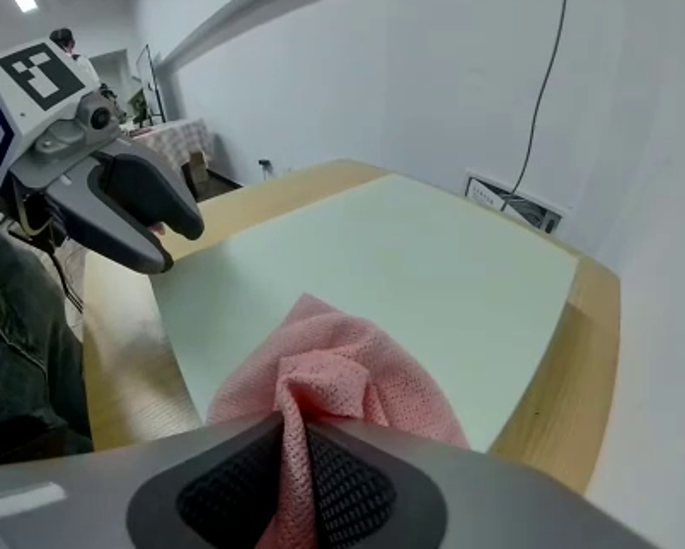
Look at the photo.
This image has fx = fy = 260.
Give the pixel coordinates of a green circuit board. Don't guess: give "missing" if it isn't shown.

missing

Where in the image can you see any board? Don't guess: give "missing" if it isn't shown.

<414, 266>

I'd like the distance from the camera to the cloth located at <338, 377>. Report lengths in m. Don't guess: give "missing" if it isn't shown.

About 0.109 metres

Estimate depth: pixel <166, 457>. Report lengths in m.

About 0.051 metres

